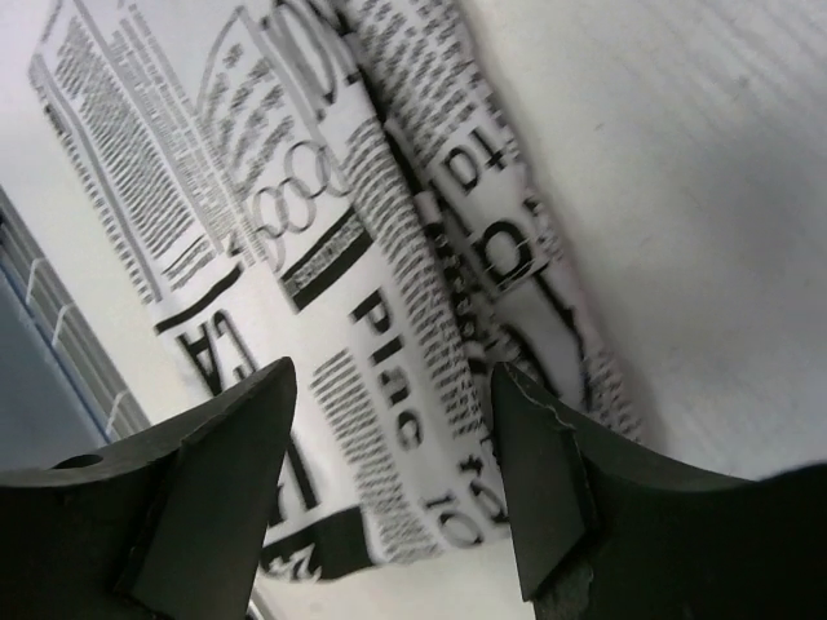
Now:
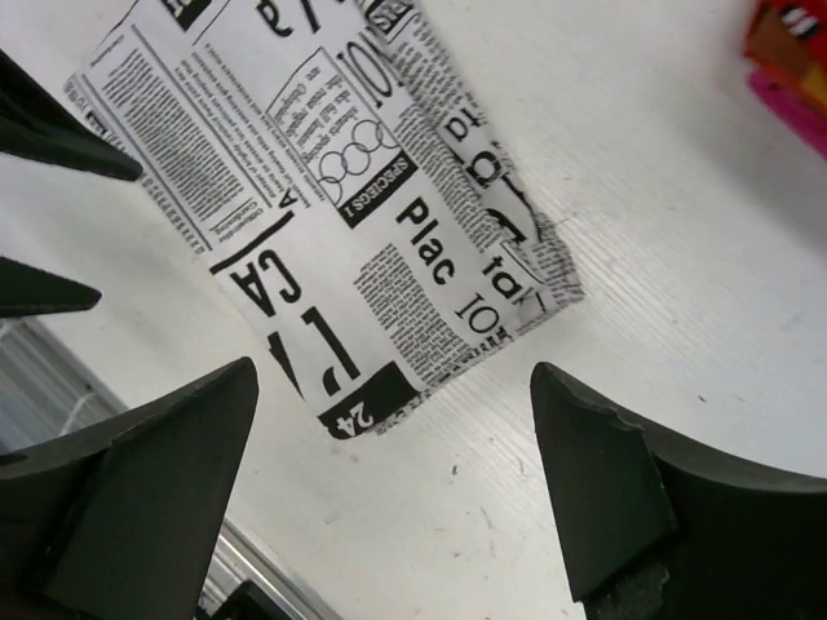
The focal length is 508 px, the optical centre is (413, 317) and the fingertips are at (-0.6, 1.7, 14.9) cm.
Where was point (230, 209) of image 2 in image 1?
[182, 248]
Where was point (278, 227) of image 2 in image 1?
[228, 284]
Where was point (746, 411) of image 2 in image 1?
out of view
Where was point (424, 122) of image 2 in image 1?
[383, 156]
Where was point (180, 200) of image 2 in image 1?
[132, 230]
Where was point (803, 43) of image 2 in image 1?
out of view
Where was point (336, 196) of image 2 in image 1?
[278, 259]
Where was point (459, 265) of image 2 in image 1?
[429, 431]
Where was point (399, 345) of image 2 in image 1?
[362, 495]
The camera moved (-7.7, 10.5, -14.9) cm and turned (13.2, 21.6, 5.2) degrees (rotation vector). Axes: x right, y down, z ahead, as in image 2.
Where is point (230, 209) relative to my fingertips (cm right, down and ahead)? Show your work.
Same point in image 1: (182, 248)
Lens distortion: small
Corrected for the turn = (182, 248) rotated by (-13.2, -21.6, -5.2) degrees = (-116, 403)
Shift in x = -116 - 230 = -346 px
Pixels from centre = -116 - 413 = -529 px
Depth = (focal length · move right - pixels from centre · move ahead) / shift = (508 · (-7.7) - (-529) · (-14.9)) / (-346) = (-3911.6 - 7882.1) / (-346) = -11793.7 / (-346) = 34.1 cm
Right of the camera = (x - centre x) · depth / focal length = (230 - 413) · 34.1 / 508 = -12.3 cm
Down from the camera = (y - centre y) · depth / focal length = (209 - 317) · 34.1 / 508 = -7.2 cm
From the fingertips = (right, down, depth) - fingertips = (-12.3, -7.2, 34.1) - (-0.6, 1.7, 14.9) = (-11.7, -8.9, 19.2) cm
Between the fingers? no
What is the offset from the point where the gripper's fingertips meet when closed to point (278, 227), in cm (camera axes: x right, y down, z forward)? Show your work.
Same point in image 1: (228, 284)
Lens distortion: small
Corrected for the turn = (228, 284) rotated by (-13.2, -21.6, -5.2) degrees = (-42, 442)
Shift in x = -42 - 278 = -320 px
Pixels from centre = -42 - 413 = -455 px
Depth = (focal length · move right - pixels from centre · move ahead) / shift = (508 · (-7.7) - (-455) · (-14.9)) / (-320) = (-3911.6 - 6779.5) / (-320) = -10691.1 / (-320) = 33.4 cm
Right of the camera = (x - centre x) · depth / focal length = (278 - 413) · 33.4 / 508 = -8.9 cm
Down from the camera = (y - centre y) · depth / focal length = (227 - 317) · 33.4 / 508 = -5.9 cm
From the fingertips = (right, down, depth) - fingertips = (-8.9, -5.9, 33.4) - (-0.6, 1.7, 14.9) = (-8.3, -7.6, 18.5) cm
Between the fingers? no
